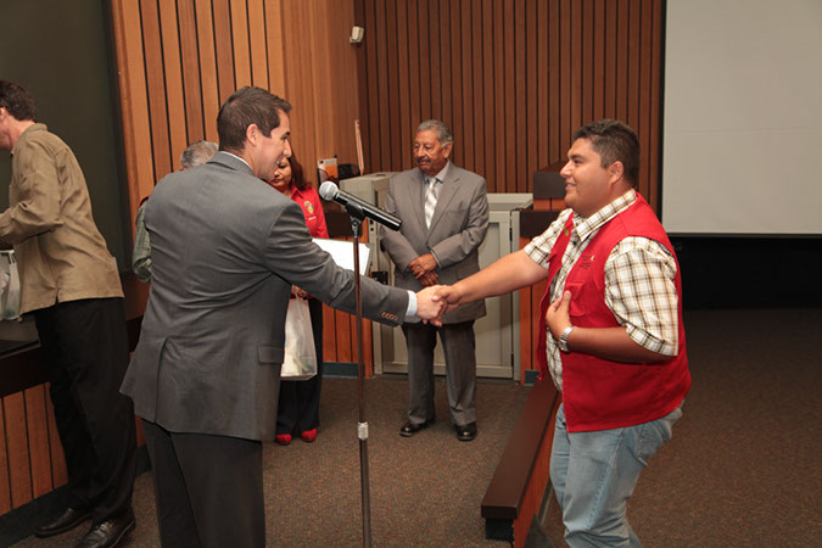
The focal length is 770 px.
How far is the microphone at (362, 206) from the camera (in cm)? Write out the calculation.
Edge pixels: (319, 186), (400, 226)
True size across the line of sight ≈ 24.7 cm
Size in the image = √((400 - 319)² + (226 - 186)²) = 90 px
Depth = focal length × true size / size in the image = 770 × 24.7 / 90 = 211.3 cm
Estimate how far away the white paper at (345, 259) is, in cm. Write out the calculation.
Edge pixels: (313, 241), (370, 248)
True size across the line of sight ≈ 18.4 cm
Size in the image = √((370 - 313)² + (248 - 241)²) = 57 px
Depth = focal length × true size / size in the image = 770 × 18.4 / 57 = 248.6 cm
